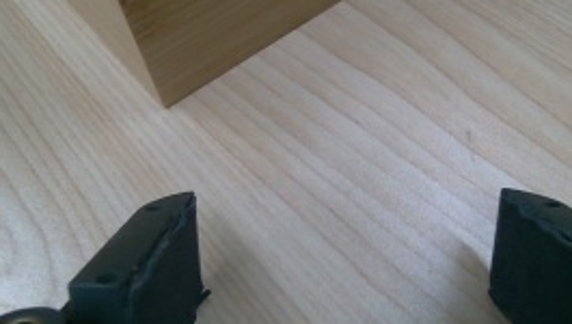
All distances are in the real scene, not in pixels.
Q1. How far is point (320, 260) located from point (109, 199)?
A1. 5.4 cm

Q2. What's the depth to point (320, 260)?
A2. I'd say 10.6 cm.

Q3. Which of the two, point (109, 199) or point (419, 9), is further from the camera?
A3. Point (419, 9) is the more distant one.

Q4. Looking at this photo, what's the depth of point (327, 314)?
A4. Close to 10.0 cm.

